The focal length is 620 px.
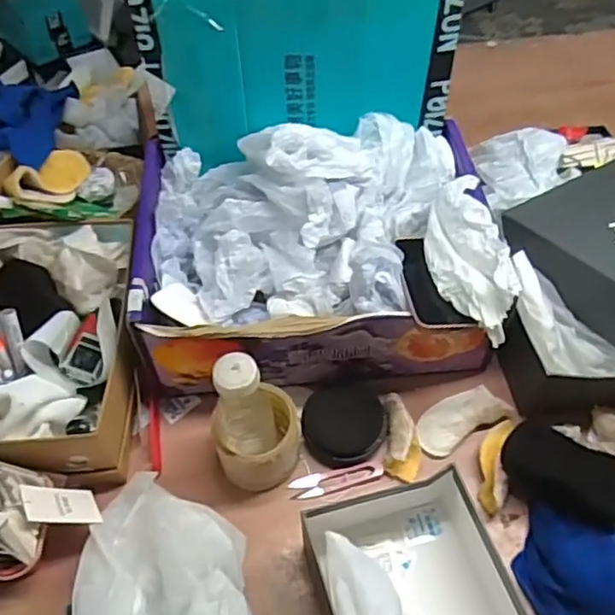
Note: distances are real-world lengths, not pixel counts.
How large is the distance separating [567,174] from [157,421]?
1.974 ft

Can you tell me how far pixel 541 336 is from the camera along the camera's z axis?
0.670 meters

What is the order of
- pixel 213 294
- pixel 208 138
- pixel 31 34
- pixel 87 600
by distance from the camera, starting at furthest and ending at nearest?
pixel 31 34
pixel 208 138
pixel 213 294
pixel 87 600

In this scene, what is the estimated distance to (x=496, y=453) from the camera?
64.8 cm

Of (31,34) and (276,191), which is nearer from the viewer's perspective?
(276,191)

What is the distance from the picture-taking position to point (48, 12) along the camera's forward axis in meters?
2.030

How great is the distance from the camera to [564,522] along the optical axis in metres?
0.613

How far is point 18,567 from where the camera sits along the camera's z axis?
0.576 m

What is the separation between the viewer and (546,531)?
2.027 feet

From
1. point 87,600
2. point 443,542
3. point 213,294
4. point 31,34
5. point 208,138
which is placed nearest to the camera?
point 87,600

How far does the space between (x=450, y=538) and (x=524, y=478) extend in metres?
0.098

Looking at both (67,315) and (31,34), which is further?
(31,34)

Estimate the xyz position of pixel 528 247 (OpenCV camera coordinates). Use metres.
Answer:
(0.265, -0.072, 0.748)

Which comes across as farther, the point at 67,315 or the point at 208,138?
the point at 208,138

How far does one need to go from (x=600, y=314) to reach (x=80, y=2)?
2047mm

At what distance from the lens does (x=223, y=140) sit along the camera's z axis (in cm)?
80.3

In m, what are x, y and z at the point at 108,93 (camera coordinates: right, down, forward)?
(-0.291, -0.313, 0.913)

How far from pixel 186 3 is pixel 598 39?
82.6cm

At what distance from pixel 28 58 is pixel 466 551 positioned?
2110 mm

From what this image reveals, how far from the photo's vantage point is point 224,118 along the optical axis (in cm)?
77.6

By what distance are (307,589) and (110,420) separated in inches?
10.15

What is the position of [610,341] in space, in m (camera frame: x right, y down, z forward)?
(0.332, 0.037, 0.684)

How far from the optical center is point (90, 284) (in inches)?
29.19
